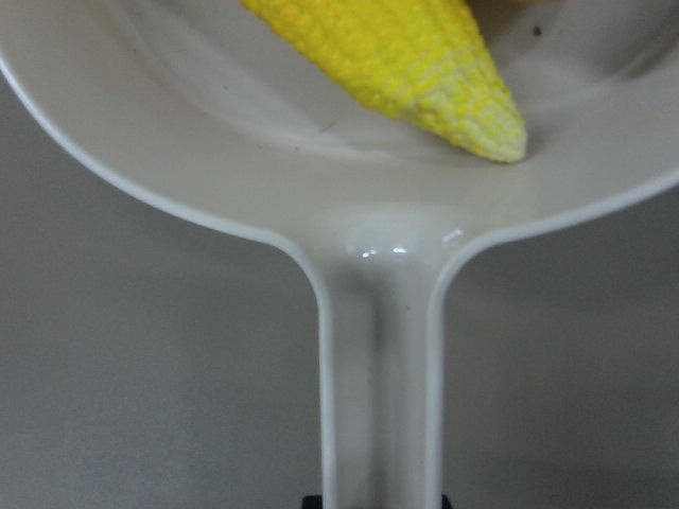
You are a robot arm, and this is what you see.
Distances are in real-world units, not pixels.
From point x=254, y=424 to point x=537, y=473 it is 14.8 centimeters.
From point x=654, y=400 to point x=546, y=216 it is 16.4 centimeters.
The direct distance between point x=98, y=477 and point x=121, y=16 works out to 27.0 centimeters.
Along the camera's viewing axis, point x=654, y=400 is 22.1 centimeters out.
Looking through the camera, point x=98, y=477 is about 30.6 centimeters away.
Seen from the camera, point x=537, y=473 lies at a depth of 24.4 centimeters.
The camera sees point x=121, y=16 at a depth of 17.0 centimeters.
